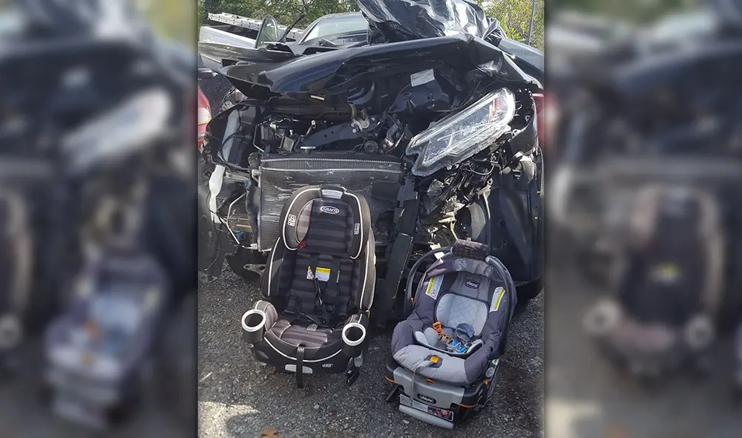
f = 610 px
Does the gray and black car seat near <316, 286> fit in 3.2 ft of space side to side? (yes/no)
yes

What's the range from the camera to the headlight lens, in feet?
~9.2 ft

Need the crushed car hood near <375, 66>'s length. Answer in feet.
~4.4 ft

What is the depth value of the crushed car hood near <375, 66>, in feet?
~9.6 ft

